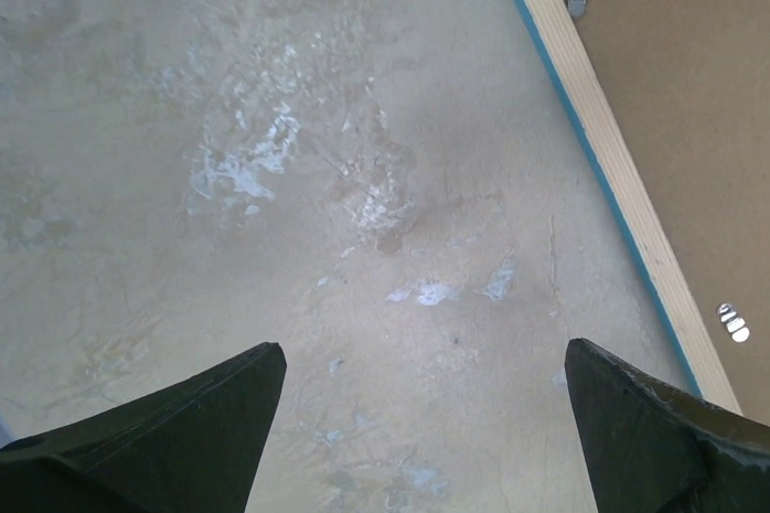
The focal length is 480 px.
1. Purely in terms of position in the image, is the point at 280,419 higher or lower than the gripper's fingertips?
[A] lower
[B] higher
[A] lower
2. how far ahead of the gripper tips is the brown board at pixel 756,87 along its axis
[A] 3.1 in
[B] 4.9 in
[B] 4.9 in
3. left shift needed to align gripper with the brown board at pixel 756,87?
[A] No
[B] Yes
[A] No
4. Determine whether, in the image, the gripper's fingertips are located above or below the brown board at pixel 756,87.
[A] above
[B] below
[B] below
